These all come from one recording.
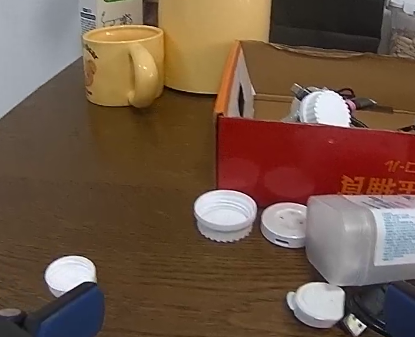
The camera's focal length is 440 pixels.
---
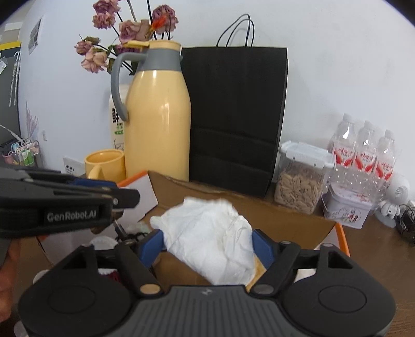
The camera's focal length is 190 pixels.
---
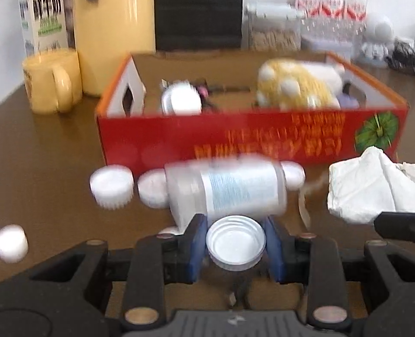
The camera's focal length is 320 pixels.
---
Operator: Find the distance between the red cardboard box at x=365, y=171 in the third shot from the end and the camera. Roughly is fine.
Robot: I'd estimate 11 inches.
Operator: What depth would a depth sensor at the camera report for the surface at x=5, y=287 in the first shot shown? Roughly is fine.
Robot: The surface at x=5, y=287 in the first shot shown sits about 10 inches away.
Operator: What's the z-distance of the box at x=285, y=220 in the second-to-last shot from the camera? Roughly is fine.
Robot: Somewhere near 10 inches.
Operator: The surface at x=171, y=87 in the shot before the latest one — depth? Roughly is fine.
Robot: The surface at x=171, y=87 in the shot before the latest one sits about 12 inches away.
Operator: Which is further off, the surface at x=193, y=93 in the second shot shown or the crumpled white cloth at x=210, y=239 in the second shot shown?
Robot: The surface at x=193, y=93 in the second shot shown lies farther out.
